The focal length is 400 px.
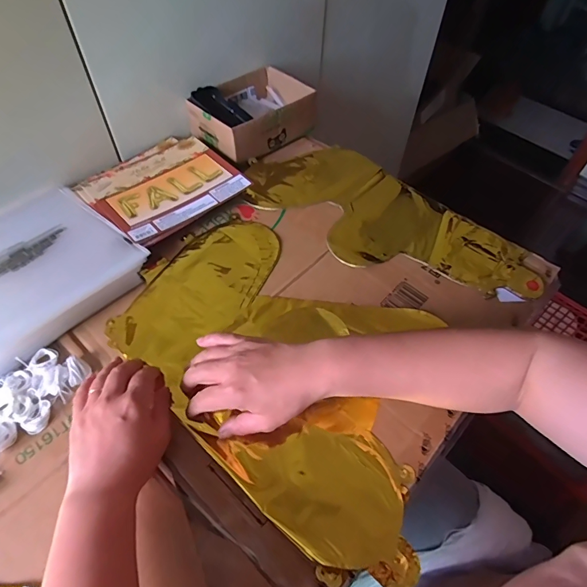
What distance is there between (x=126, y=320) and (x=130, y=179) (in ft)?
0.80

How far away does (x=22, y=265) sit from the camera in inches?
19.28

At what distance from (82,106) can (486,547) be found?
0.78 meters

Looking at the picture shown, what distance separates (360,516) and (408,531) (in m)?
0.14

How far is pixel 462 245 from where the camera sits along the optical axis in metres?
0.56

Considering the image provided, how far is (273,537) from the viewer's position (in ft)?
1.16

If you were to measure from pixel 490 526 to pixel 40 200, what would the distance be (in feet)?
2.34

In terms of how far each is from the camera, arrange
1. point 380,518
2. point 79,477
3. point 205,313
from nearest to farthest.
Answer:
point 79,477, point 380,518, point 205,313

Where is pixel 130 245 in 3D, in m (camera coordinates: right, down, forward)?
(-0.207, -0.062, 0.508)

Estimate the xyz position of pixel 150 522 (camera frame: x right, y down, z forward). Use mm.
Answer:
(-127, 203, 353)

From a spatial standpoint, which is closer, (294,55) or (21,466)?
(21,466)

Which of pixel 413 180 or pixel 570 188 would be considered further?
pixel 570 188

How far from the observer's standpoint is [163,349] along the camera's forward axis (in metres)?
0.45

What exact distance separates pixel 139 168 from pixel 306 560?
1.832ft

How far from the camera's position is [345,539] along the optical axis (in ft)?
1.13

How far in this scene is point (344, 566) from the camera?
0.33m

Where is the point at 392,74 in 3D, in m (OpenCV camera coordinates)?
(0.320, -0.705, 1.284)

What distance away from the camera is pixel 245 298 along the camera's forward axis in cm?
49.1

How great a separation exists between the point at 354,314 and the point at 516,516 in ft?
1.05

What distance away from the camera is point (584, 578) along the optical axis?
9.07 inches

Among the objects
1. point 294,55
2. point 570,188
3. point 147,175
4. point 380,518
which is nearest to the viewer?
point 380,518

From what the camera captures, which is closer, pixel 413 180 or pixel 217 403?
pixel 217 403

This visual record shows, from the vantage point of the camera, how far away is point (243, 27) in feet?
2.52
